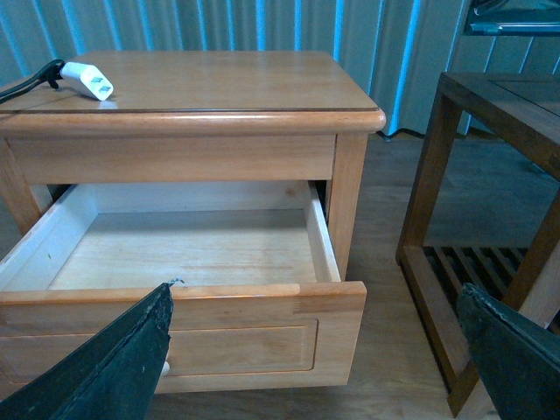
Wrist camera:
Distance of the dark wooden table at [428, 175] from the lens? -> approximately 0.762 metres
Roughly how far is the point at [140, 365] from the point at [36, 209] in the actual scene? -> approximately 0.457 metres
Does the point at [276, 254] fall at a range of less than 1 metre from the camera? -> yes
How far is the point at [140, 365] from where the picture was taken? -> approximately 0.080 metres
How distant is the point at [186, 156] from the point at [276, 254]? -> approximately 0.184 metres
